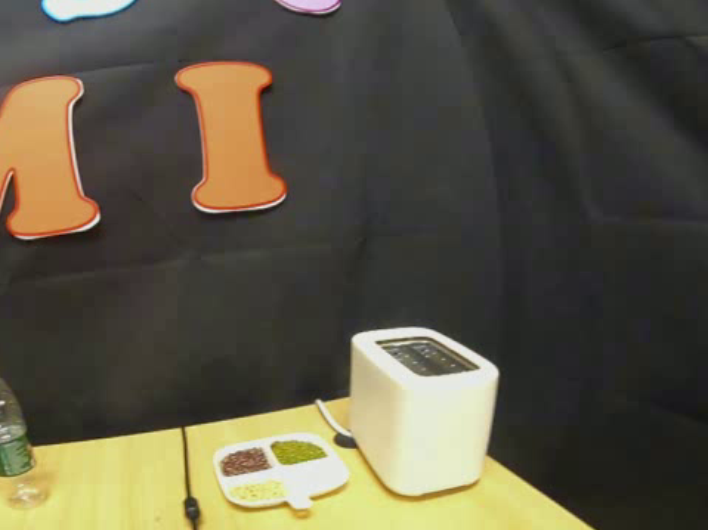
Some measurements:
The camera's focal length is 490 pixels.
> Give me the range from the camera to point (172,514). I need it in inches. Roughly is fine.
18 inches.
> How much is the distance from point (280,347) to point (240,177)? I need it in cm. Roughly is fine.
35 centimeters.
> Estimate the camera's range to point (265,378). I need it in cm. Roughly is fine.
84 centimeters.
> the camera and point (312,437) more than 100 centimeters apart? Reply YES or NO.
NO.
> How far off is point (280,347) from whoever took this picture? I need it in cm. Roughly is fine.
85 centimeters.
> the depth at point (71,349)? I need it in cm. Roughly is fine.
69 centimeters.
